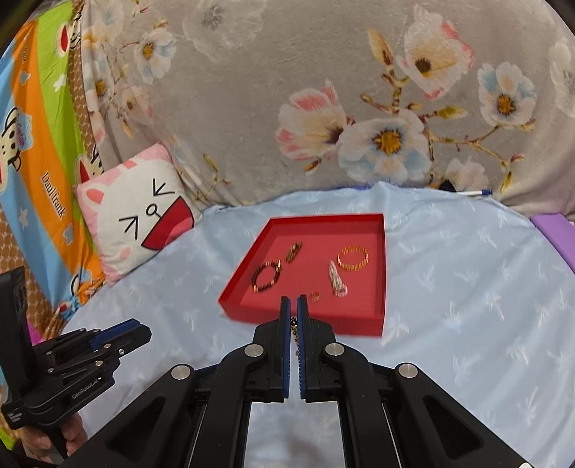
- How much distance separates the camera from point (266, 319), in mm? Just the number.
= 322
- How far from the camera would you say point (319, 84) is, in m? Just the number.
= 0.415
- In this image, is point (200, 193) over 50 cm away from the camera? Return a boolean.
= true
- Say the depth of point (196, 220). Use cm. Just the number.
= 68.8
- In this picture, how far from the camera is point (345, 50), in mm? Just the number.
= 345
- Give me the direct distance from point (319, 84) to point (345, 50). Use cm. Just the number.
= 9.6
